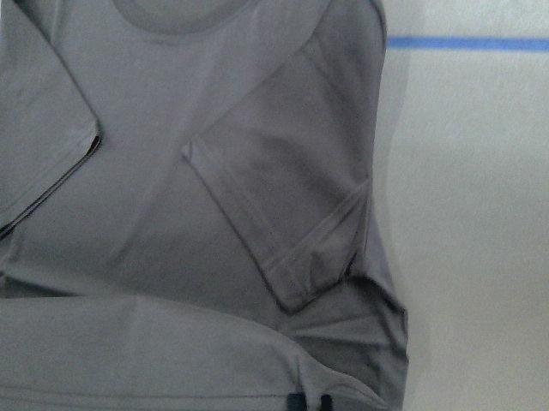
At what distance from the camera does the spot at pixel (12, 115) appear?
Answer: 16.5 in, roughly.
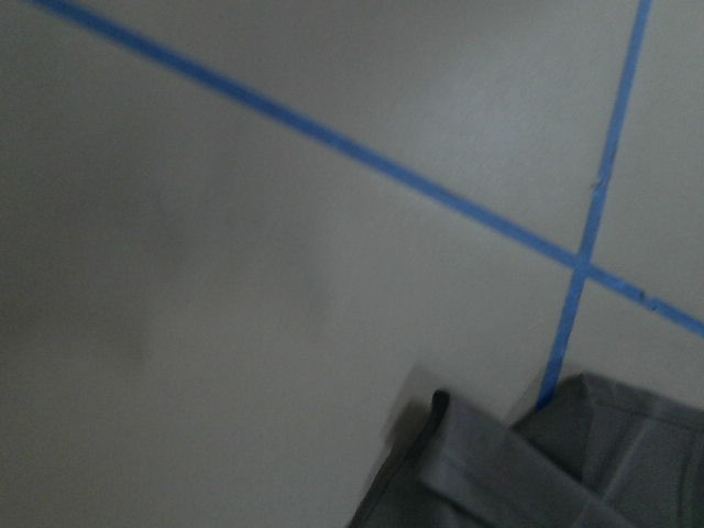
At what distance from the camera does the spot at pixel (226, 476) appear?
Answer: 9.6 in, roughly.
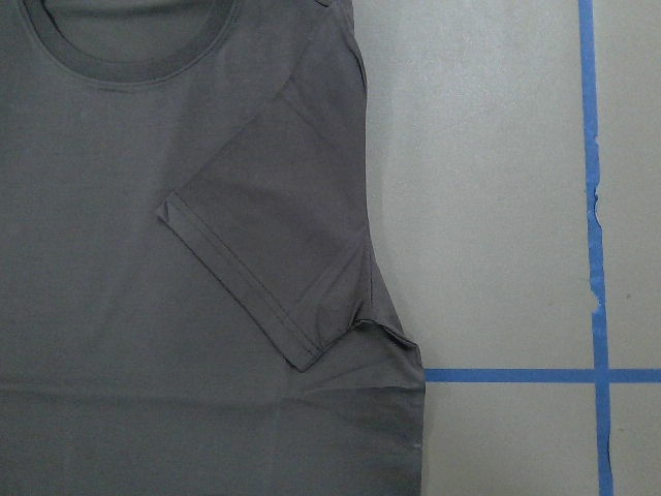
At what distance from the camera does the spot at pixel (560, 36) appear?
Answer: 14.4 in, roughly.
